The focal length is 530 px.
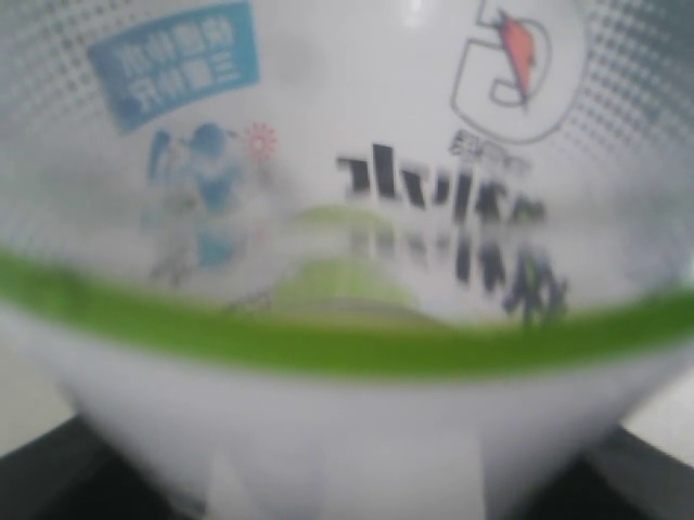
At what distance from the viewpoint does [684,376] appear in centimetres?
21.3

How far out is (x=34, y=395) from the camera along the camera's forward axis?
0.198 meters
